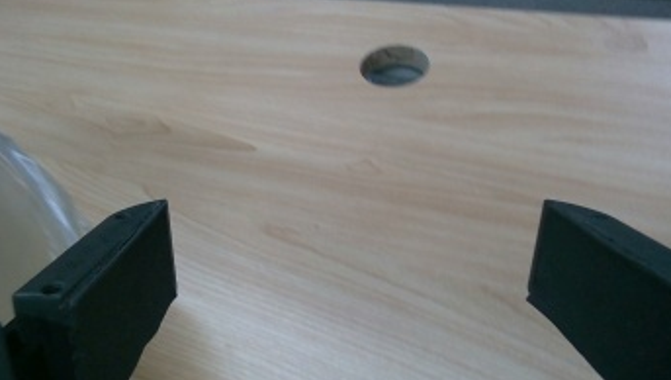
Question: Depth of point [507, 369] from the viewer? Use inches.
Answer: About 7.0 inches.

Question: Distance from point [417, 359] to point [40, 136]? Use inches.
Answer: About 12.3 inches.

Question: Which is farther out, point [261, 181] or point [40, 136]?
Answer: Point [40, 136].

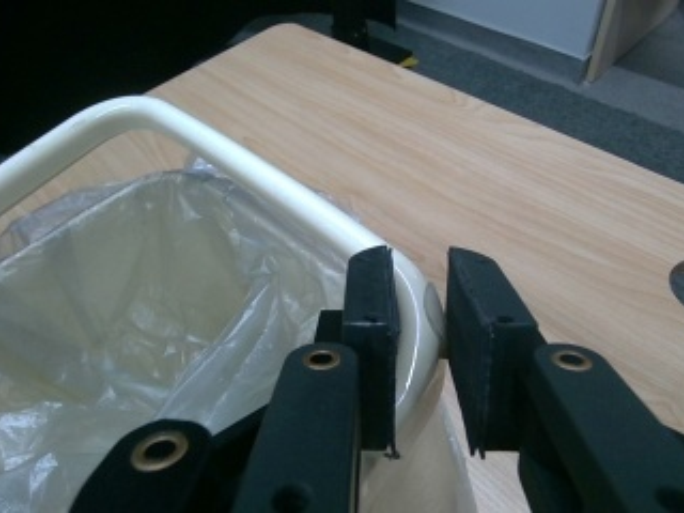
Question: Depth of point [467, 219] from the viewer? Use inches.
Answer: About 13.8 inches.

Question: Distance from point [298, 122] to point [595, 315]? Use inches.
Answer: About 12.4 inches.

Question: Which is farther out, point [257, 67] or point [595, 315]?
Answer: Point [257, 67].

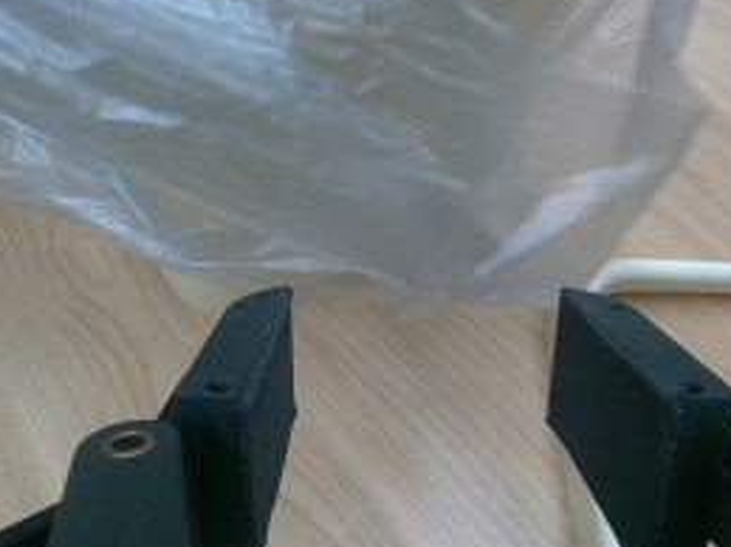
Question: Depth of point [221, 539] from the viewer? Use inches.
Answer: About 2.9 inches.

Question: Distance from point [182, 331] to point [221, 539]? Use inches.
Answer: About 5.3 inches.

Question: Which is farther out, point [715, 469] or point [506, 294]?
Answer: Point [506, 294].

